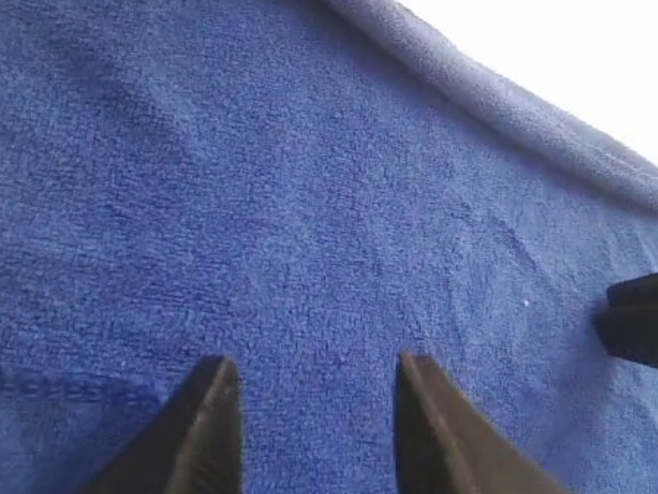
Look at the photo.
- To aim at the blue towel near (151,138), where should the TCP go, across and up or down?
- left: 3.9 centimeters, up: 2.8 centimeters
